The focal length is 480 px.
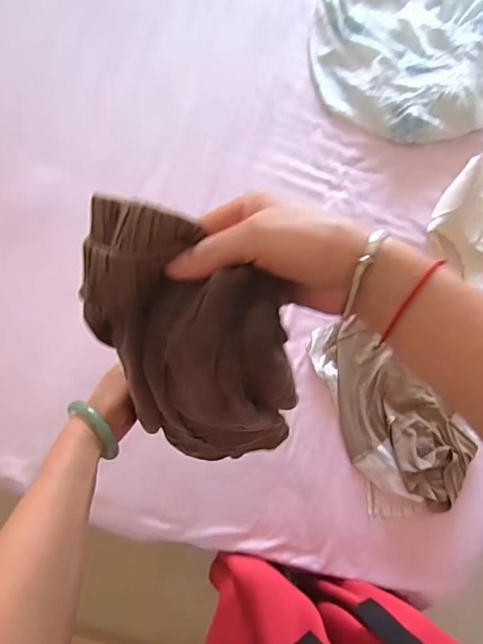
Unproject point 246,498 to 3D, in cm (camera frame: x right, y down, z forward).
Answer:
(0.9, 31.2, 82.0)

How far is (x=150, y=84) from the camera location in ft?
3.353

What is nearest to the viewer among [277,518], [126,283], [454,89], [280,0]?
[126,283]

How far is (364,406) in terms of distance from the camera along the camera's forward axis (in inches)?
32.52

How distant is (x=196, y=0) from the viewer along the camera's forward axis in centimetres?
108.1

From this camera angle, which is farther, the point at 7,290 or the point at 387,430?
the point at 7,290

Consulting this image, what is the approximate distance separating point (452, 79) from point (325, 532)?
86.0 cm

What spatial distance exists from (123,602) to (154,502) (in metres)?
0.570

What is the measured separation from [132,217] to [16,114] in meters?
0.837

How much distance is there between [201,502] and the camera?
82.0 cm

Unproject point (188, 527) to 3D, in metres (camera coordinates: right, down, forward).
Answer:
(-0.092, 0.360, 0.812)

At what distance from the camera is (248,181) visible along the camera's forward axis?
37.44 inches

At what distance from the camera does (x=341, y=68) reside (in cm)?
98.6

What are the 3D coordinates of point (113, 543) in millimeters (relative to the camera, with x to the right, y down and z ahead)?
(-332, 577, 1218)

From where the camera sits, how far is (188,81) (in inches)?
40.31

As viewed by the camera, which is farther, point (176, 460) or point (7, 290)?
point (7, 290)

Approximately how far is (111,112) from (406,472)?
0.857 m

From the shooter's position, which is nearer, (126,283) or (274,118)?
(126,283)

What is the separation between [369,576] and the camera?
787 mm

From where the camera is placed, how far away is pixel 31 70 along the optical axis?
1.004 meters

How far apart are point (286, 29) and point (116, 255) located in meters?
0.950

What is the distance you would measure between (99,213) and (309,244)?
0.422 ft

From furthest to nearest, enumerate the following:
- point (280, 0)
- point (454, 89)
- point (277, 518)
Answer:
1. point (280, 0)
2. point (454, 89)
3. point (277, 518)
